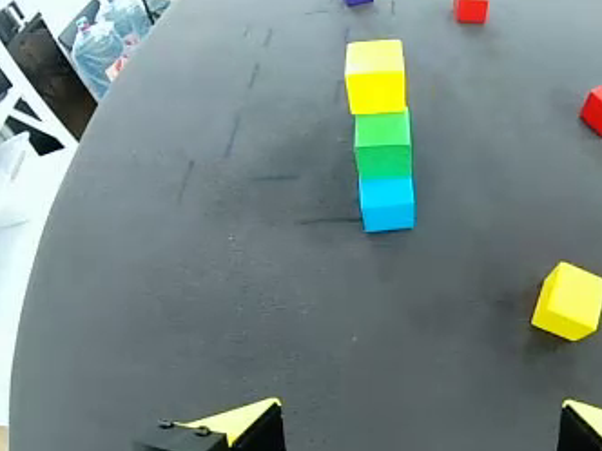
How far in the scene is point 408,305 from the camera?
20.8 cm

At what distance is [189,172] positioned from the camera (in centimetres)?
30.5

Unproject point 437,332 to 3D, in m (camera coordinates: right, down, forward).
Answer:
(0.075, 0.060, 0.196)

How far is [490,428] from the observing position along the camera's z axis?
162mm

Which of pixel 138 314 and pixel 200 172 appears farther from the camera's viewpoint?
pixel 200 172

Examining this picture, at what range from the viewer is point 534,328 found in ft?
0.592

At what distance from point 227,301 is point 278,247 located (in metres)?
0.048

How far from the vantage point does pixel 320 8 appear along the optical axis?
394mm

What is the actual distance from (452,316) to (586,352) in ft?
0.279

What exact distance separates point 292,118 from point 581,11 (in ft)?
1.217

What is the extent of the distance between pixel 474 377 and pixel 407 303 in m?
0.057

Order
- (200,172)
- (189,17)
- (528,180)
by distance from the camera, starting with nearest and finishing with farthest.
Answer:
(528,180), (200,172), (189,17)

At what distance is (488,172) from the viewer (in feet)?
0.775

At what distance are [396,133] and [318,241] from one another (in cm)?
8.6

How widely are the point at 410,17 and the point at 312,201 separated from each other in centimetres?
24.4

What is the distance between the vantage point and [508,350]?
17.9 cm

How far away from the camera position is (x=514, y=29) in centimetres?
31.3

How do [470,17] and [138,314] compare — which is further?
[470,17]

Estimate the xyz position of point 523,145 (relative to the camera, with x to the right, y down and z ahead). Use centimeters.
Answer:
(15.7, -6.3, 24.1)

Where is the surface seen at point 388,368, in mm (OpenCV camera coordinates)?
(46, 78, 194)

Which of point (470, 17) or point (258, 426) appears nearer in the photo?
point (258, 426)

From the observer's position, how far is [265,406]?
3.97 inches

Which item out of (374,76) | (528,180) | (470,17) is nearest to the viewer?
(374,76)
